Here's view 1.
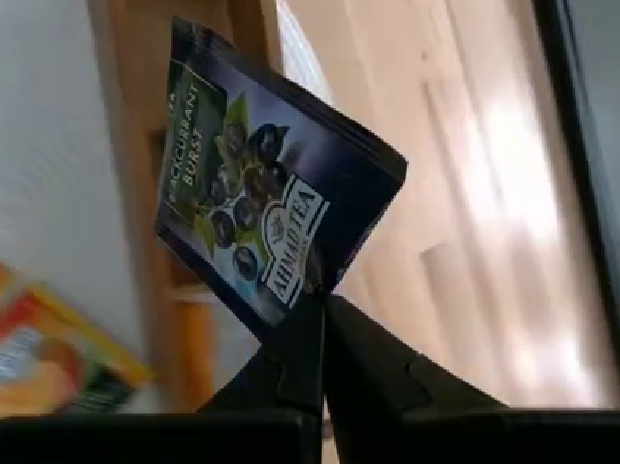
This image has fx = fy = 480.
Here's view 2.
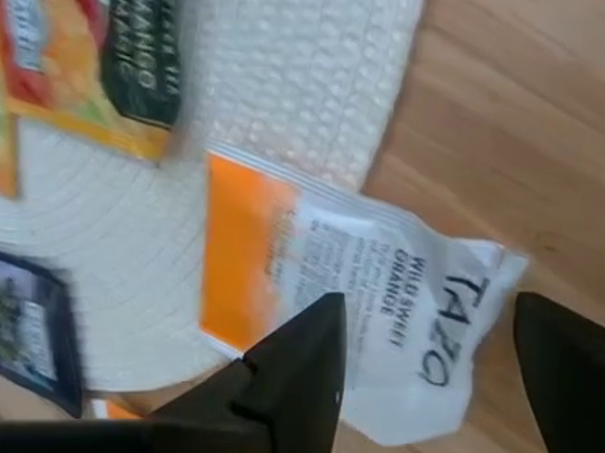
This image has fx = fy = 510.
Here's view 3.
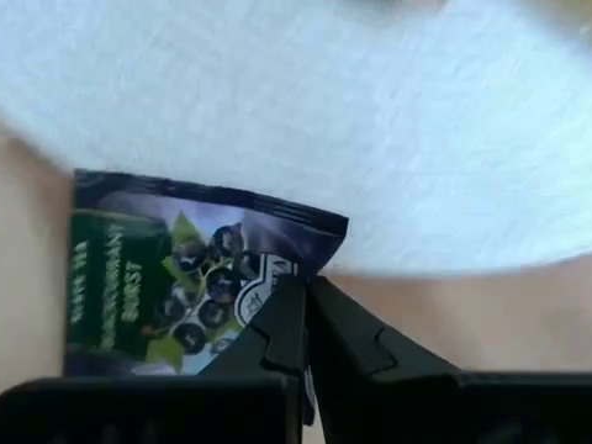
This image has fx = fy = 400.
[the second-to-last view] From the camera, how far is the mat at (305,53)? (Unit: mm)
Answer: 116
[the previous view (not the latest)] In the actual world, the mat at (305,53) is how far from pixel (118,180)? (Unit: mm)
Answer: 84
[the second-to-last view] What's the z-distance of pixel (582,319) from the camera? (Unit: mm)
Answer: 85
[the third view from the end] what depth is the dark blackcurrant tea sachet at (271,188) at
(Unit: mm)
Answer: 117
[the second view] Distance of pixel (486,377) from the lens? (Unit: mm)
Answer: 115
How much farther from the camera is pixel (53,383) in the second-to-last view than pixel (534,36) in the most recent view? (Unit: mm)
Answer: 104
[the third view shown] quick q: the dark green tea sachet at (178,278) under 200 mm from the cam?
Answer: Yes
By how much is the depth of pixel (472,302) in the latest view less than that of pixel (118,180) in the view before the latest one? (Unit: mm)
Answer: 42
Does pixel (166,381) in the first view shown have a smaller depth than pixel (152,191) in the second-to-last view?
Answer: No
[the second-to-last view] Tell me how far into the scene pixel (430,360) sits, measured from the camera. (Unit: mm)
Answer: 120
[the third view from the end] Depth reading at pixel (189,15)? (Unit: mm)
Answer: 245
